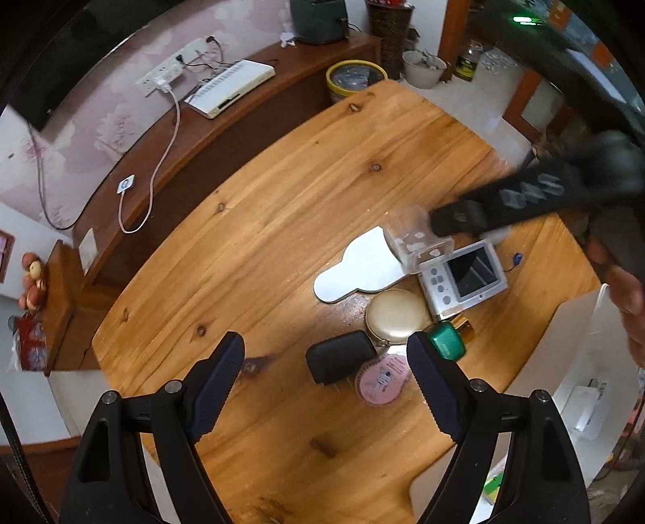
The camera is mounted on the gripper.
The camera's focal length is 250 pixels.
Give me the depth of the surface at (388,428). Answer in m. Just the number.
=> 0.197
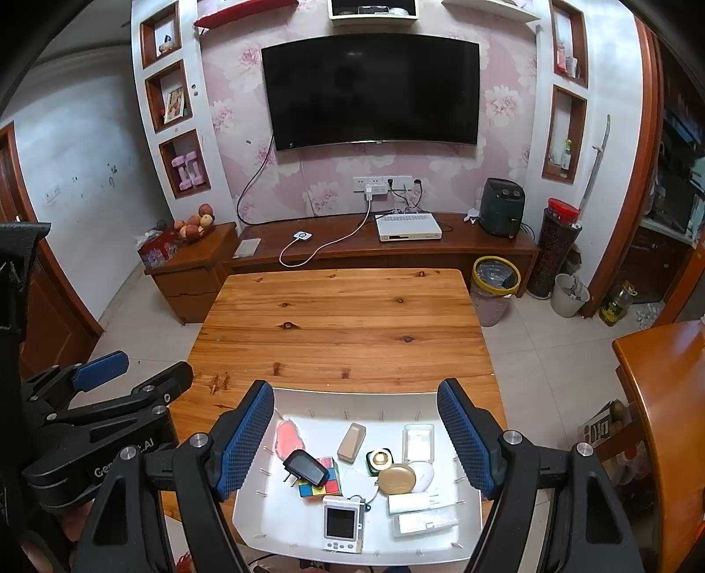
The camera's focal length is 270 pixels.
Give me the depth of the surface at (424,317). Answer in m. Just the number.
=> 0.571
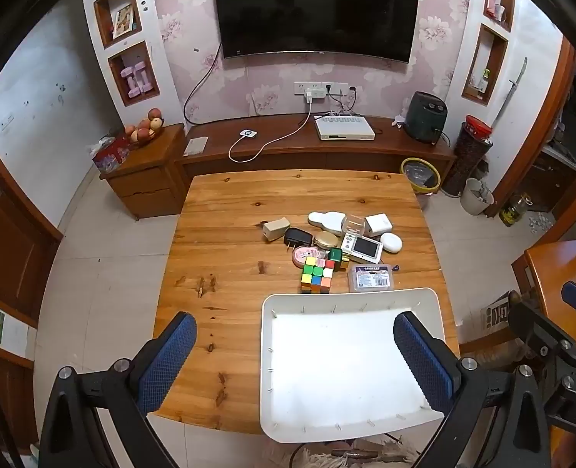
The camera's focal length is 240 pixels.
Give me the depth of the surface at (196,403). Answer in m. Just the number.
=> 0.328
